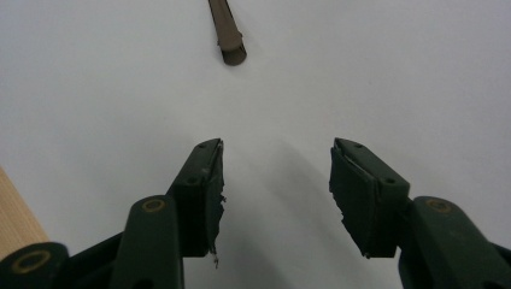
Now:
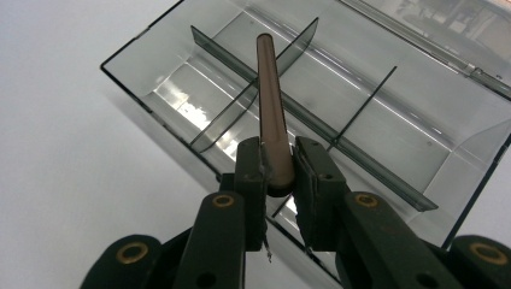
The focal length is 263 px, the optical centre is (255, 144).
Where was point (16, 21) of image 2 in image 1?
out of view
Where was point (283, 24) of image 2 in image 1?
out of view
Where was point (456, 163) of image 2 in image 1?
out of view
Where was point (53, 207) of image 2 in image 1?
out of view
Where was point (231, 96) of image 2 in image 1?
out of view
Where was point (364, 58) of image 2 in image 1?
out of view
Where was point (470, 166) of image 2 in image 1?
out of view
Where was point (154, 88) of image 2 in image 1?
out of view
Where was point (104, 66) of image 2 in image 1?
out of view
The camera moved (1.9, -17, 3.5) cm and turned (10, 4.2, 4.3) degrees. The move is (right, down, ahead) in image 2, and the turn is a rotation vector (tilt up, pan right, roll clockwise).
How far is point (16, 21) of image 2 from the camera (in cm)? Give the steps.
Match in image 1: out of view, so can't triangulate
Depth by eye: about 20.6 cm
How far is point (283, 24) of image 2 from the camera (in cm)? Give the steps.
Match in image 1: out of view, so can't triangulate
Depth by eye: about 19.8 cm
